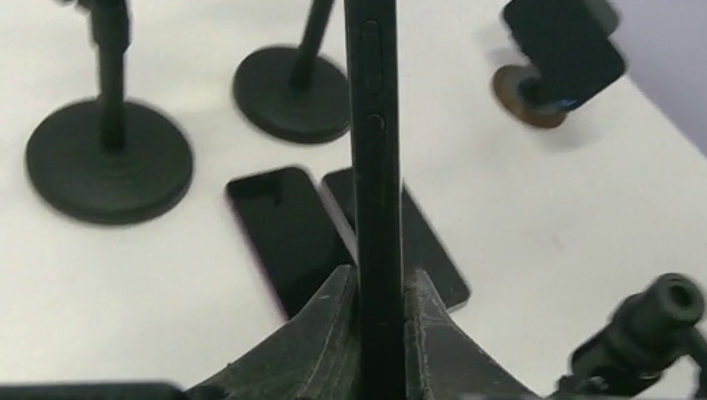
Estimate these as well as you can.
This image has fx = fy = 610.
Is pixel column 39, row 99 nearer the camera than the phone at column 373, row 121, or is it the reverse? the phone at column 373, row 121
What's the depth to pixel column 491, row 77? 26.3 in
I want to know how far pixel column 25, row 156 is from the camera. 17.1 in
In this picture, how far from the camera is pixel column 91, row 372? 14.8 in
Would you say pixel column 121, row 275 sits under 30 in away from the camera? yes
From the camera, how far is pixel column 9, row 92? 18.8 in
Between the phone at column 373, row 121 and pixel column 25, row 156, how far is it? 16.0 in
